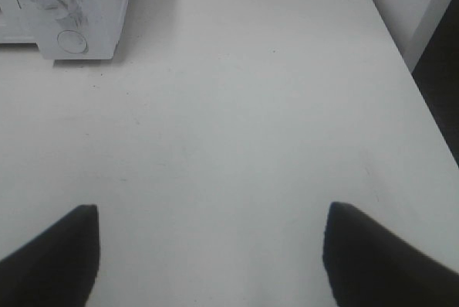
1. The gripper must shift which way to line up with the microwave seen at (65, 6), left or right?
Going by the photo, left.
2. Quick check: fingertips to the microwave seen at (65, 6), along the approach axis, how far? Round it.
The microwave seen at (65, 6) is 36 cm ahead.
